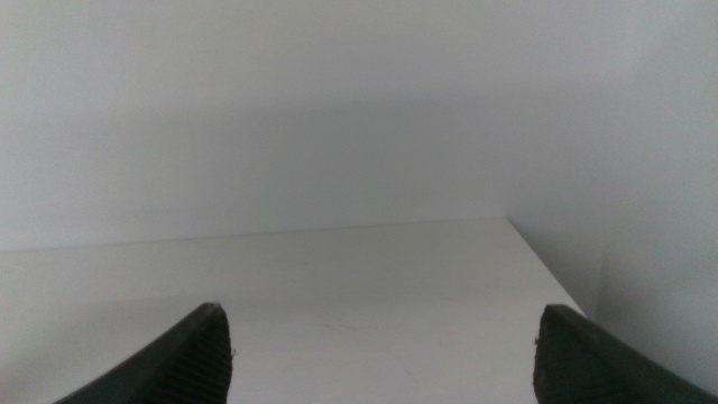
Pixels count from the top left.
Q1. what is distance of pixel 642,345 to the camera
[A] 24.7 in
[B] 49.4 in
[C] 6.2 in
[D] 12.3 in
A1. [A] 24.7 in

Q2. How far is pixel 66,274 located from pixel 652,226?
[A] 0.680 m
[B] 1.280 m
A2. [A] 0.680 m

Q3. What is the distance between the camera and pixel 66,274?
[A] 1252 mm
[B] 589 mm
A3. [B] 589 mm

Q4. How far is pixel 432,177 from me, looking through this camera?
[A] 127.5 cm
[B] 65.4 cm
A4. [B] 65.4 cm

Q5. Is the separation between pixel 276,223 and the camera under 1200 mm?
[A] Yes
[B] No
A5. [A] Yes

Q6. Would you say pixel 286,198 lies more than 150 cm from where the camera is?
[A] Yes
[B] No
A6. [B] No

